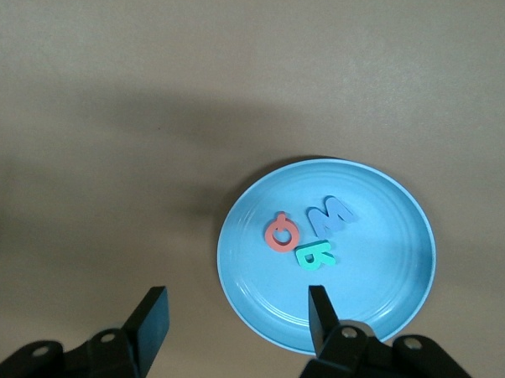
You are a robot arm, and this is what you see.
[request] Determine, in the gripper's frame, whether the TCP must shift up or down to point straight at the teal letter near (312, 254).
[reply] down
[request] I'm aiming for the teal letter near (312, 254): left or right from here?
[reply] right
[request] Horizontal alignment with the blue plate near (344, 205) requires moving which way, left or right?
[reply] right
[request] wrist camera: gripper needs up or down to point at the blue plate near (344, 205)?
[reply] up
